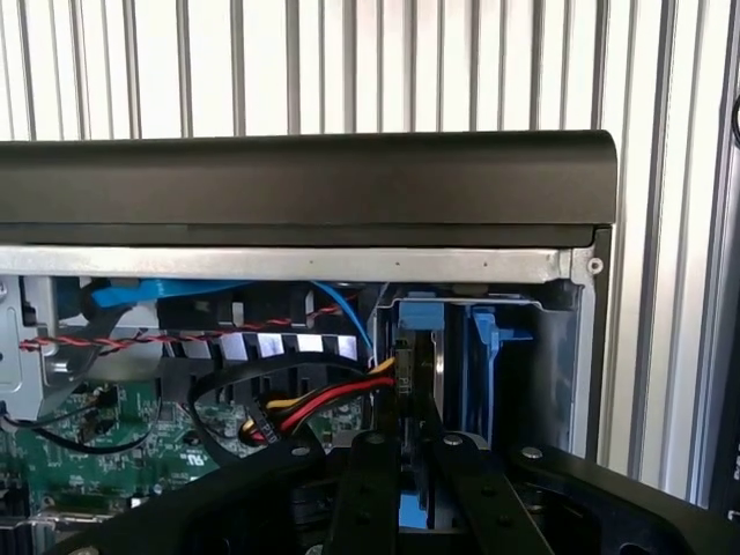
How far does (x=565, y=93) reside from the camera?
0.30 metres

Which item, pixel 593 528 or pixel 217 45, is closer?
pixel 593 528

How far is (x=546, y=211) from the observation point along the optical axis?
141mm

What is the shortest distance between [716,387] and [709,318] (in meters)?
0.05

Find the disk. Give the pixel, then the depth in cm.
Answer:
(419, 370), 17.3 cm

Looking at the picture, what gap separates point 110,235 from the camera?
15.9cm

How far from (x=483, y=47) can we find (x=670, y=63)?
12.0cm

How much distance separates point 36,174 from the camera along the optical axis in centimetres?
15.9

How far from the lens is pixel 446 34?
1.000 ft

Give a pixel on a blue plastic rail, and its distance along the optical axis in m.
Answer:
(490, 360), 0.185 m

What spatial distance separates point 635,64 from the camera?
0.970 ft

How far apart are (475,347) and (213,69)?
271 millimetres

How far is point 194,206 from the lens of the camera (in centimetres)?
15.3

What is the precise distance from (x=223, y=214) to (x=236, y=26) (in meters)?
0.23

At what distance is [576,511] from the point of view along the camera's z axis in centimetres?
9.2

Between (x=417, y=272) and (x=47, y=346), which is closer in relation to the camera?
(x=417, y=272)

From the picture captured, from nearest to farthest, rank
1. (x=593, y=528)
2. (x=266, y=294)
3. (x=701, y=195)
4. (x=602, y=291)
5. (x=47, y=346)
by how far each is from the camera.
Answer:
(x=593, y=528) → (x=602, y=291) → (x=47, y=346) → (x=266, y=294) → (x=701, y=195)

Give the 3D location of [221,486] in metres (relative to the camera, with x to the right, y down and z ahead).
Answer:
(-0.029, 0.039, 0.087)

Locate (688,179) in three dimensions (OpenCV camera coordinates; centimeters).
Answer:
(21.3, -6.9, 30.1)
